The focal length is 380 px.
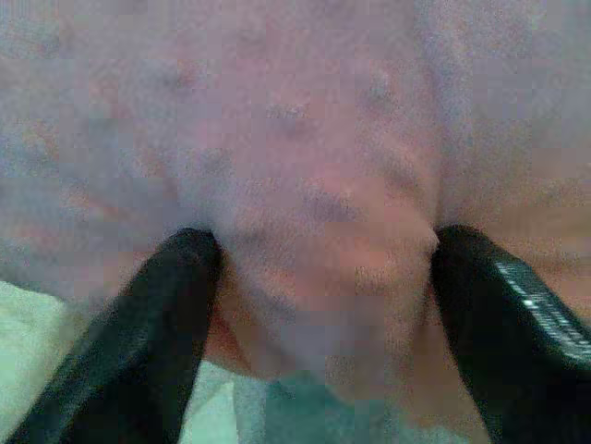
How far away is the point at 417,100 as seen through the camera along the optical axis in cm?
8.1

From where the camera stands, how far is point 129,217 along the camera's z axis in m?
0.097

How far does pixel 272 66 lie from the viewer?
3.03 inches

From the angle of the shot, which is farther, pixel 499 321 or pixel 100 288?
pixel 100 288

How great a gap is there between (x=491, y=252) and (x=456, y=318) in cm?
1.7

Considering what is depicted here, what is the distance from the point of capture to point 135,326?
63 mm

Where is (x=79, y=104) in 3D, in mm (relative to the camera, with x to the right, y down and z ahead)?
(-49, -26, 85)

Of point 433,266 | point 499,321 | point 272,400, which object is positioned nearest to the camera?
point 499,321

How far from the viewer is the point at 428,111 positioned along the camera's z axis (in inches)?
3.23

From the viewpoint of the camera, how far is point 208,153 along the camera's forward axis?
0.269ft

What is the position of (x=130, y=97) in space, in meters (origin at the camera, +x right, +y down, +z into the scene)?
(-0.036, -0.027, 0.083)

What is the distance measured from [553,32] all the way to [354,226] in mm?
59

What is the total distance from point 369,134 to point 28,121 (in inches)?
3.08

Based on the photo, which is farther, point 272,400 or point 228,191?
point 272,400

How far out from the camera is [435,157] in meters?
0.085

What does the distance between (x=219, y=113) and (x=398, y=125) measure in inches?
1.52

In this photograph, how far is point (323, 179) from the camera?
0.078 m

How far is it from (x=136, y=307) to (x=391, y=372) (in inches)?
2.63

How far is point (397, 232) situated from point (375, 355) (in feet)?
0.109

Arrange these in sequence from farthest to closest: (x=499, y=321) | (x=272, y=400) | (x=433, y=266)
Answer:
1. (x=272, y=400)
2. (x=433, y=266)
3. (x=499, y=321)

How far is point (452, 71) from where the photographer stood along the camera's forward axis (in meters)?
0.079

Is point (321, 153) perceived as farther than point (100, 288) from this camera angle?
No

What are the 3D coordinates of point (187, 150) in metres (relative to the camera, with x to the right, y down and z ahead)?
(-0.024, -0.015, 0.083)
